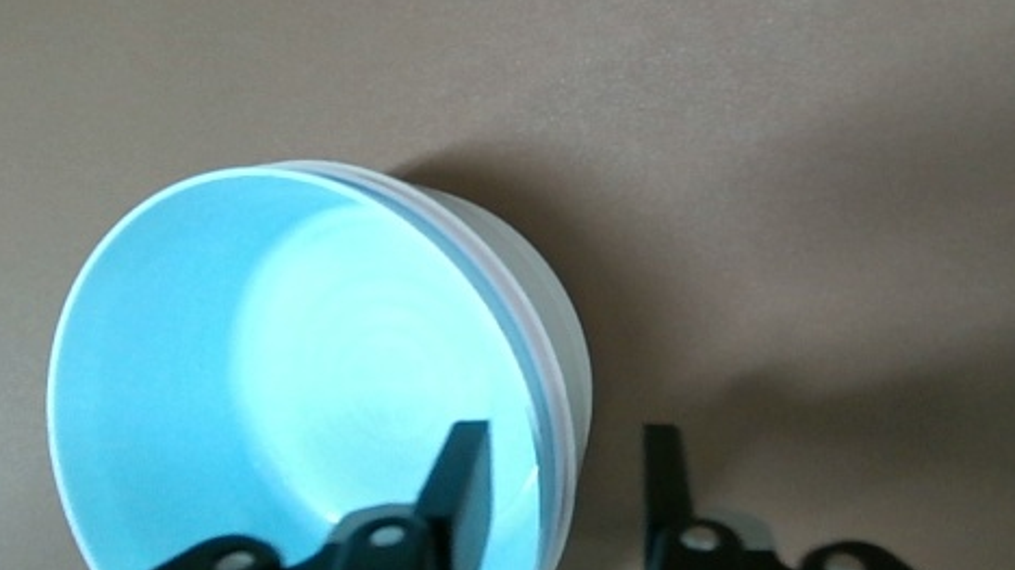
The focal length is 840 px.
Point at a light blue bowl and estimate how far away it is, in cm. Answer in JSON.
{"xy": [278, 337], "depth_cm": 22.1}
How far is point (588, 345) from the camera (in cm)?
21.4
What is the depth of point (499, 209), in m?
0.219
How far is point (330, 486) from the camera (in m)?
0.220
